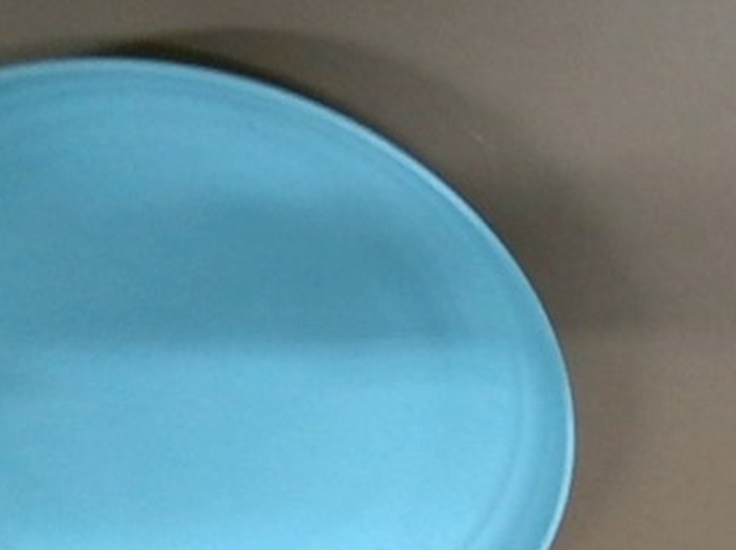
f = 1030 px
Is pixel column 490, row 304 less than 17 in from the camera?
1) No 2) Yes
2
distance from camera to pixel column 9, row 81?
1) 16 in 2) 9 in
2
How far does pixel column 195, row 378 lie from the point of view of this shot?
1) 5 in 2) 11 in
2
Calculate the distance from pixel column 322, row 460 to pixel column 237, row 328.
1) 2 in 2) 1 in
1
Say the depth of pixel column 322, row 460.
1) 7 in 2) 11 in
2
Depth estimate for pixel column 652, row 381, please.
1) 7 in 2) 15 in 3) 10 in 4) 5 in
3
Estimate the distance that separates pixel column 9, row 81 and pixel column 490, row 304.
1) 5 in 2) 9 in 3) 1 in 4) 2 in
1
